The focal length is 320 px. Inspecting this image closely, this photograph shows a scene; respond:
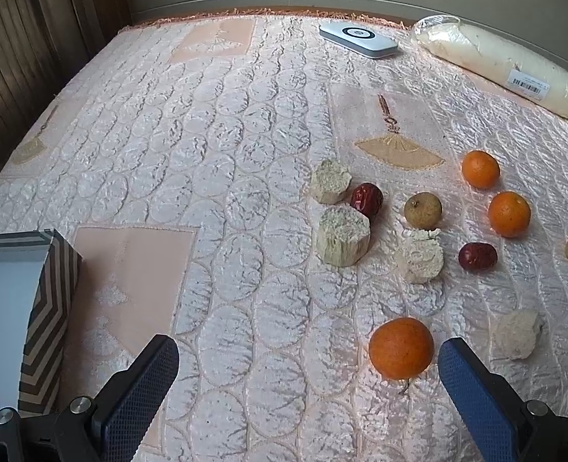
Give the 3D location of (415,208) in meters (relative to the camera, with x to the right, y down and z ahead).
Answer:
(0.083, -0.015, 0.187)

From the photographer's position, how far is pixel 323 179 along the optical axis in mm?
204

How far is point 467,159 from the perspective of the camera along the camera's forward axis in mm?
214

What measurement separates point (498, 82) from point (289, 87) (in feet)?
0.938

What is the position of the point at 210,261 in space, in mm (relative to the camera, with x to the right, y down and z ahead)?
(-45, 18, 187)

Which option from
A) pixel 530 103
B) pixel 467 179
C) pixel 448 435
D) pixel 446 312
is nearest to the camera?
pixel 448 435

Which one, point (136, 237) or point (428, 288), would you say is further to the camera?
point (136, 237)

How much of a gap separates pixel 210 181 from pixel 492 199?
20.8 centimetres

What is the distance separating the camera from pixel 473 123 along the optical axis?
0.270 metres

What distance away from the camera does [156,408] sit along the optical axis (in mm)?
87

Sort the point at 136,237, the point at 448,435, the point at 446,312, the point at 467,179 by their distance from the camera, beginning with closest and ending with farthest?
the point at 448,435 < the point at 446,312 < the point at 136,237 < the point at 467,179

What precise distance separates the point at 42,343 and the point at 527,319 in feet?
0.911

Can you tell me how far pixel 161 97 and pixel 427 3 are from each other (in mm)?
630

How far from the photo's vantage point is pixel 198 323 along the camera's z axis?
16.5cm

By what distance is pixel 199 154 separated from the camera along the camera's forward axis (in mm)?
238

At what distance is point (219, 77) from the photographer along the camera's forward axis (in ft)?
1.012

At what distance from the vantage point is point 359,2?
551 millimetres

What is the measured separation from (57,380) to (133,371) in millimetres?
116

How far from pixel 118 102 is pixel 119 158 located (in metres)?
0.100

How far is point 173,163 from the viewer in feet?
0.771

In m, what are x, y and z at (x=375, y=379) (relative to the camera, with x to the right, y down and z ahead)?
(0.047, 0.078, 0.147)

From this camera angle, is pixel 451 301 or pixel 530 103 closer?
pixel 451 301

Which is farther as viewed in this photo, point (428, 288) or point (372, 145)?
point (372, 145)
